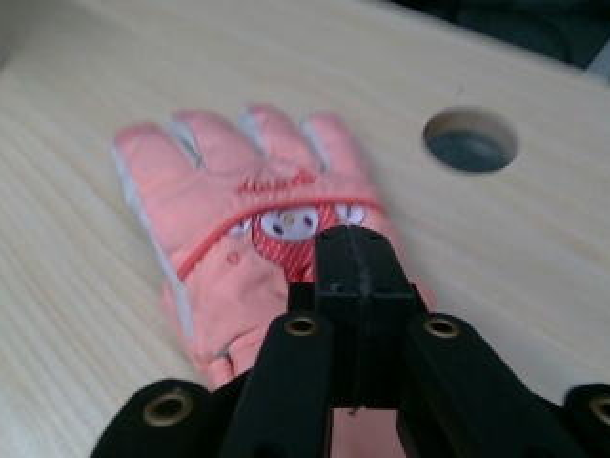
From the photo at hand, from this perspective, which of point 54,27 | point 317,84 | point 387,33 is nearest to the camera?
point 317,84

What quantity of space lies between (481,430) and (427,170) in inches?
7.02

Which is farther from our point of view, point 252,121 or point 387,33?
point 387,33

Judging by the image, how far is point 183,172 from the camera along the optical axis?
16.6 cm

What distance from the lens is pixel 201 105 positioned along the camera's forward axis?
254mm

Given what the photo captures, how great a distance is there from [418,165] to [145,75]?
0.619 feet

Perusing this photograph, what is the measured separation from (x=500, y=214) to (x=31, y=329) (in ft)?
0.735

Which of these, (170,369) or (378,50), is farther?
(378,50)

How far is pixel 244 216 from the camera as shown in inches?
6.09

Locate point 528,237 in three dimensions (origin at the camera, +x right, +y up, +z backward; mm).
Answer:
(103, -4, -189)

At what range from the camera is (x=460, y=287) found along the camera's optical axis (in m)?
0.179

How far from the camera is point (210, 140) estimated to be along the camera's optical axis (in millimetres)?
183

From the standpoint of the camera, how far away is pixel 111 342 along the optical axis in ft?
0.591

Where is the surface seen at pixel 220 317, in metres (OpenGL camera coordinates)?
(-0.029, -0.030, -0.140)

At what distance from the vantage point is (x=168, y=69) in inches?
10.86

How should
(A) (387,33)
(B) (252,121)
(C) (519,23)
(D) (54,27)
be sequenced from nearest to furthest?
(B) (252,121)
(A) (387,33)
(D) (54,27)
(C) (519,23)

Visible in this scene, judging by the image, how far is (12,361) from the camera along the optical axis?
0.591ft

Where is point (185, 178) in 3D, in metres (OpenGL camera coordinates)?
(-0.047, 0.020, -0.165)

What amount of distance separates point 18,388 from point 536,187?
9.94 inches

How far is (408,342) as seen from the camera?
0.233 feet

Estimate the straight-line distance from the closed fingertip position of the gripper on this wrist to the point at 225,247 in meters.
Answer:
0.051

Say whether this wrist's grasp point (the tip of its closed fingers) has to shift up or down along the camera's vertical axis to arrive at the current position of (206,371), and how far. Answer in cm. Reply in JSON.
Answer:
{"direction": "down", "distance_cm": 4.2}

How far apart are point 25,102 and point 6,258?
0.124 m

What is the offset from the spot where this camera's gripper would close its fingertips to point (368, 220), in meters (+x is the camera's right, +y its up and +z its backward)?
(0.017, 0.010, -0.056)

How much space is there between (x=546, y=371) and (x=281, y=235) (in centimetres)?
11.4

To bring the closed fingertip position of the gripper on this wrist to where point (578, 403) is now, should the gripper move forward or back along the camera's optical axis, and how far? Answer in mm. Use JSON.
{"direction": "back", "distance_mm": 55}
